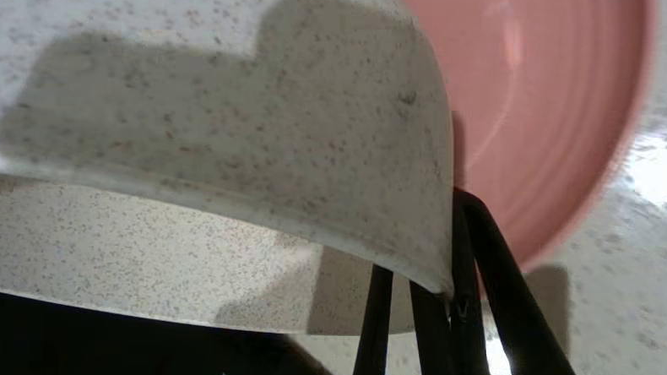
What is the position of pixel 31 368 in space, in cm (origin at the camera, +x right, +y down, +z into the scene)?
(-14.6, 8.9, 27.6)

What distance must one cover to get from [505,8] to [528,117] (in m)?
0.042

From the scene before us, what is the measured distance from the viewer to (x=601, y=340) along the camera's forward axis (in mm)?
206

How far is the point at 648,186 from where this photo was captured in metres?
0.200

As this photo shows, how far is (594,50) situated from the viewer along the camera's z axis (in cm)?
18.8

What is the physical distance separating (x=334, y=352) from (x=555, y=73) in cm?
14.3

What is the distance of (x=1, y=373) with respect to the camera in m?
0.282

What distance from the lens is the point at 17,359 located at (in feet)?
0.915

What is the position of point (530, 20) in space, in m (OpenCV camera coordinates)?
(0.073, -0.062, 0.202)

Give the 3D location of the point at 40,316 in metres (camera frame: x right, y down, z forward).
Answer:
(-0.139, 0.062, 0.273)

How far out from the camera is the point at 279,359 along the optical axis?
23.2cm

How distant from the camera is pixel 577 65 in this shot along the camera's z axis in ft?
0.631

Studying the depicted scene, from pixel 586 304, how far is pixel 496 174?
0.064 meters

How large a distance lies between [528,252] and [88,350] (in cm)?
20.6

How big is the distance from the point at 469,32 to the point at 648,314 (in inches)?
5.15

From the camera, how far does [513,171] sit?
0.207 meters

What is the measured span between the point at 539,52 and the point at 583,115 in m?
0.029

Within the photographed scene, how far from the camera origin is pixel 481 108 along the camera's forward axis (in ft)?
0.698
